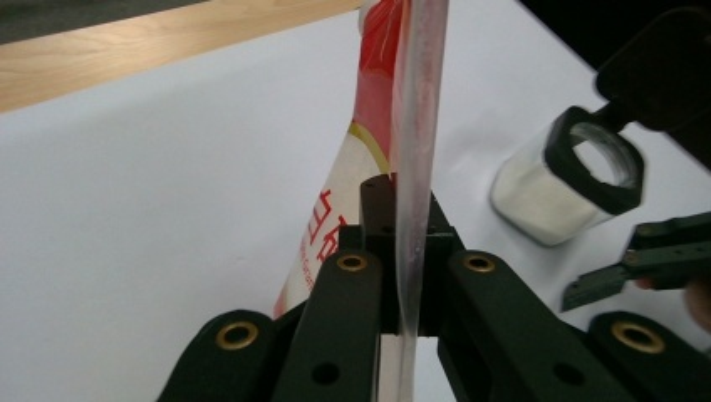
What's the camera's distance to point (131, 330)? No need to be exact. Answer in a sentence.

From where the picture was taken, point (131, 330) is about 19 cm away.

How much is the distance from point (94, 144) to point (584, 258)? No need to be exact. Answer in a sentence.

In the real scene, point (94, 144) and point (584, 258) are separated by 39 cm, point to point.

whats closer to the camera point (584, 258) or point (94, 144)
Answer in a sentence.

Comparing point (584, 258) and point (94, 144), the smaller distance from the camera belongs to point (94, 144).

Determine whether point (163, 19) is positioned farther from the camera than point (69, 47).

Yep

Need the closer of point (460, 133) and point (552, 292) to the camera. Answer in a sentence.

When point (460, 133) and point (552, 292) are compared by distance to the camera, the closer is point (552, 292).

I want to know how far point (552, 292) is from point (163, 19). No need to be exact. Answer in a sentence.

The 3D distance between point (552, 292) and point (163, 19) comes to 41 cm.

